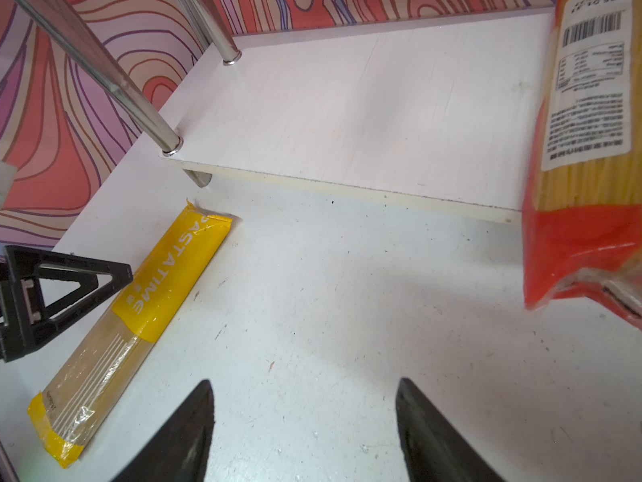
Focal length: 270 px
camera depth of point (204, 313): 286 mm
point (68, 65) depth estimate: 426 mm
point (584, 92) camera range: 179 mm
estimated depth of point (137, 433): 248 mm
